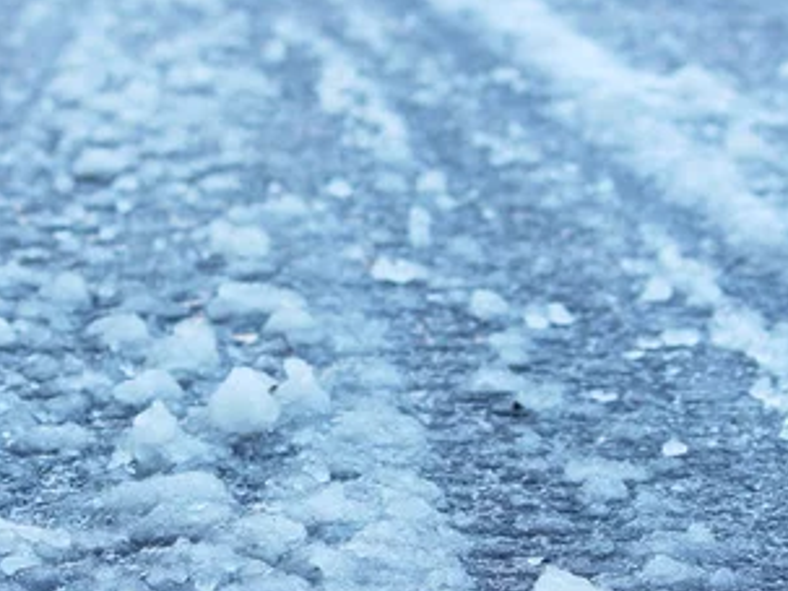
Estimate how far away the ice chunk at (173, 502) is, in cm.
306.9
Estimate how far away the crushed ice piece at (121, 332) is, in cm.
328.1
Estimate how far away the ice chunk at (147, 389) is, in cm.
320.1
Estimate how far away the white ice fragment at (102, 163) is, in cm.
361.5
